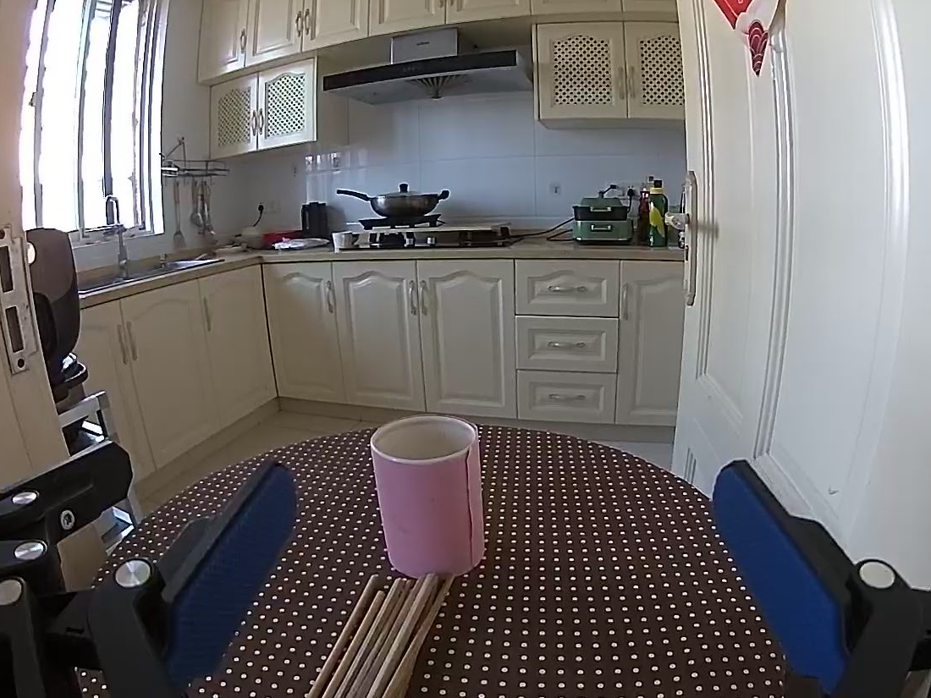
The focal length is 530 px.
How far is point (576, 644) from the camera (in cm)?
29.9
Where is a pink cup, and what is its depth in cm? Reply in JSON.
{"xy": [427, 463], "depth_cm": 34.5}
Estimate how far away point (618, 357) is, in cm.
199.1
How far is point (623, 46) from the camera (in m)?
1.957
